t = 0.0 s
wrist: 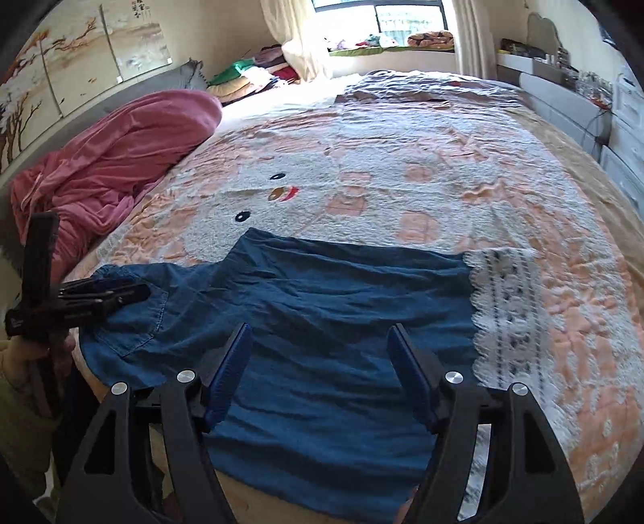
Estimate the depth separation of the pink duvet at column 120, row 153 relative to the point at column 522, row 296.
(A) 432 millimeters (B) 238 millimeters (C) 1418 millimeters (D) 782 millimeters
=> (A) 432 millimeters
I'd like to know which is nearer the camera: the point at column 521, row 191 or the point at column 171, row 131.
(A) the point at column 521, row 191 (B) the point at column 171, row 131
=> (A) the point at column 521, row 191
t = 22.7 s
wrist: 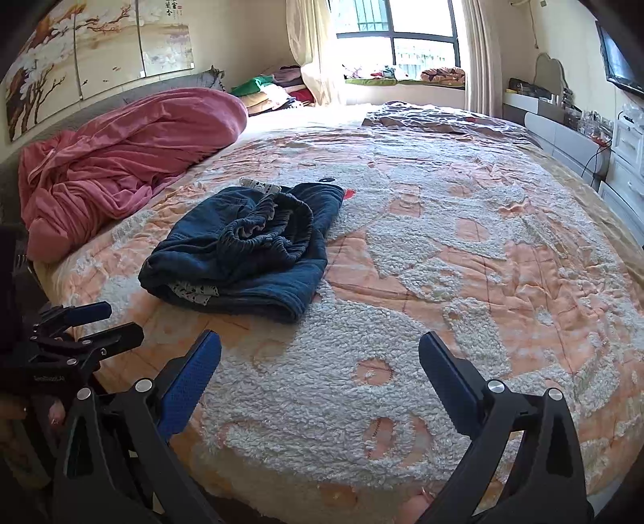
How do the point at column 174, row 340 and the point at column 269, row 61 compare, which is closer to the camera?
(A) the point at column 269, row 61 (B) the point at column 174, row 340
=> (B) the point at column 174, row 340
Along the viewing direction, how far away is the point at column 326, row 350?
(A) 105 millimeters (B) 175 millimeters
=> (B) 175 millimeters
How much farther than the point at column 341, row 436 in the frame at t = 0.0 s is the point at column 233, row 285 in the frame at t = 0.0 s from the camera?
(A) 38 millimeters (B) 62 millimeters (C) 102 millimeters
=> (C) 102 millimeters
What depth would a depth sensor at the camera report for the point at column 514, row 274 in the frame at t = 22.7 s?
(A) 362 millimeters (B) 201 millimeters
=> (B) 201 millimeters
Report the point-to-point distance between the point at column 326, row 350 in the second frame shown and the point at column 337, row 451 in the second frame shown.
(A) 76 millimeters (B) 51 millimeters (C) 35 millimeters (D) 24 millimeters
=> (A) 76 millimeters
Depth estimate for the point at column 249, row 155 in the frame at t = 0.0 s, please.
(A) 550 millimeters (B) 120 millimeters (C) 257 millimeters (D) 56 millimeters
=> (A) 550 millimeters
